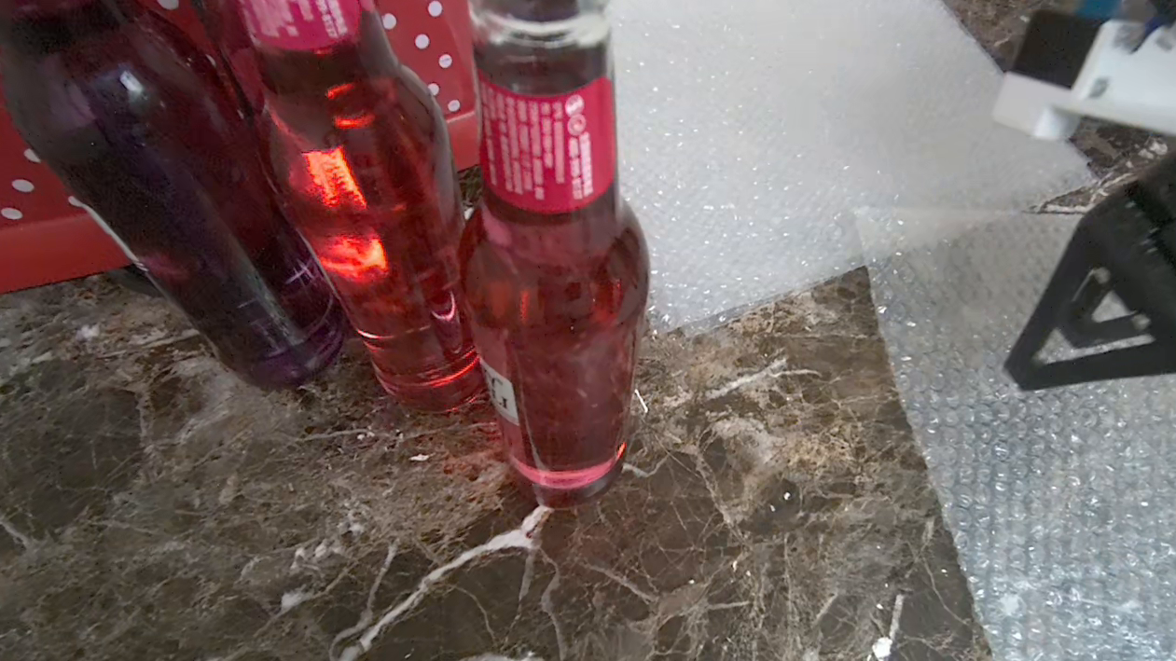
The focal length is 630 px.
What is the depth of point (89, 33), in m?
0.164
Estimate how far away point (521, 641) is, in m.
0.248
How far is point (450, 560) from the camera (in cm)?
25.9
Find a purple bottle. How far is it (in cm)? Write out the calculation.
Pixel: (159, 150)
Edges: (31, 148), (169, 37)
Apparent size = √((169 − 31)² + (148 − 37)²) = 177 px
True size ≈ 4.7 cm
Distance = focal length × true size ÷ apparent size = 630 × 4.7 ÷ 177 = 16.7 cm
